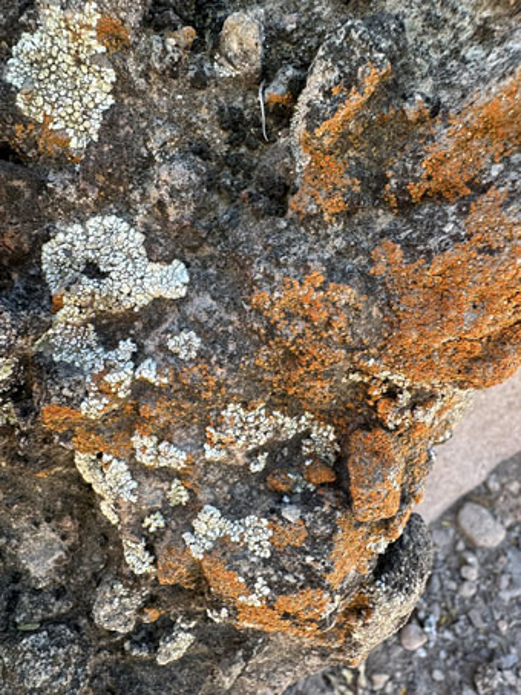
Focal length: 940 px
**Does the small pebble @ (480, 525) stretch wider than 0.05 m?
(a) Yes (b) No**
(b) No

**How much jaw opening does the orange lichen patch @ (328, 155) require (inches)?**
1.0 in

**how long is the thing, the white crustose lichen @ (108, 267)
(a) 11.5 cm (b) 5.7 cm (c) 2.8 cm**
(b) 5.7 cm

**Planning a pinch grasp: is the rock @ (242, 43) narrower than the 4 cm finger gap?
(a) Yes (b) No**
(a) Yes

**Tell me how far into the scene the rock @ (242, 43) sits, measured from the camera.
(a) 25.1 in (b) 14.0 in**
(b) 14.0 in

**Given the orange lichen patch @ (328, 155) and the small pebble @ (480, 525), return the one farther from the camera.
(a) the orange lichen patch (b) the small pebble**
(b) the small pebble

